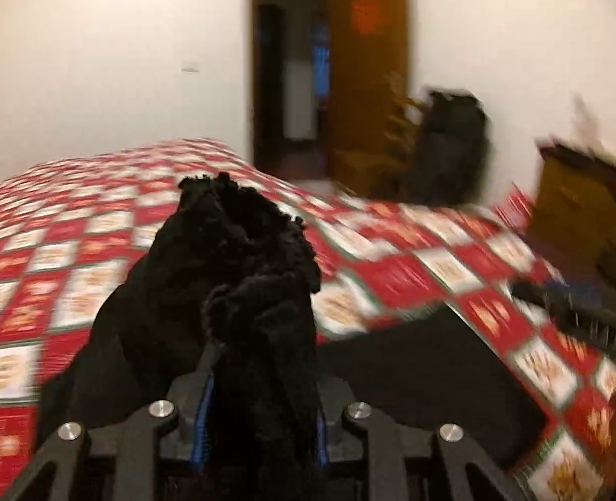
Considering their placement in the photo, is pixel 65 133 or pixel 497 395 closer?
pixel 497 395

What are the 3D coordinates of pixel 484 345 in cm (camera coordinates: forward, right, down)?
(23.7, 16.3, 8.0)

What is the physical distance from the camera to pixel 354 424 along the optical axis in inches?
2.66

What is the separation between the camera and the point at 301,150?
4102 mm

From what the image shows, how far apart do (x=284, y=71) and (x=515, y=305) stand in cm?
408.6

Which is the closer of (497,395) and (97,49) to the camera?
(497,395)

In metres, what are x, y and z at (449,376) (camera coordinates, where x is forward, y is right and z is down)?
(0.215, 0.117, 0.097)

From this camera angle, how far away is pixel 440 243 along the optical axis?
1.494ft

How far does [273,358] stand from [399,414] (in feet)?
0.507

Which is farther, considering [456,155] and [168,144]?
[456,155]

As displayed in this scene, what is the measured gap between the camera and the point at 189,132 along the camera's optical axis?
2.035 meters

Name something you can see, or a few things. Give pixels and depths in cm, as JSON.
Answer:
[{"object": "open doorway", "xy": [290, 75], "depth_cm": 365.8}]

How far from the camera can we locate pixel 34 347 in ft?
0.730

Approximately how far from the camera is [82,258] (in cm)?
37.9

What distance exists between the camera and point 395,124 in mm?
1932

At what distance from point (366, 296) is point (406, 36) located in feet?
7.050

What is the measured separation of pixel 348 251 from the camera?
0.411 meters

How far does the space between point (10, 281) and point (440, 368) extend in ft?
1.862
